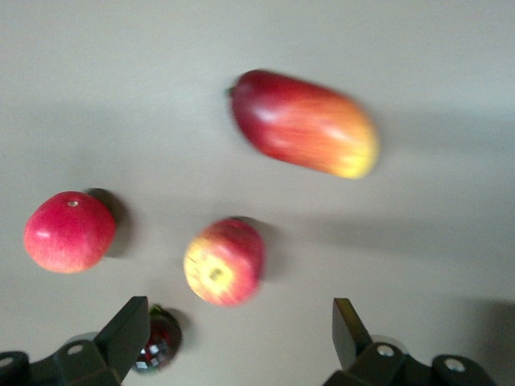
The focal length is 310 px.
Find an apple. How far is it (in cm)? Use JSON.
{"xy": [224, 261], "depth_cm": 25.4}
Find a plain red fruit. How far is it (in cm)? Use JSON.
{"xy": [69, 232], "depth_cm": 28.1}
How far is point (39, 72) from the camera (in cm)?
31.1
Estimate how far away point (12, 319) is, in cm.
41.3
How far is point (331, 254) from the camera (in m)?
0.300
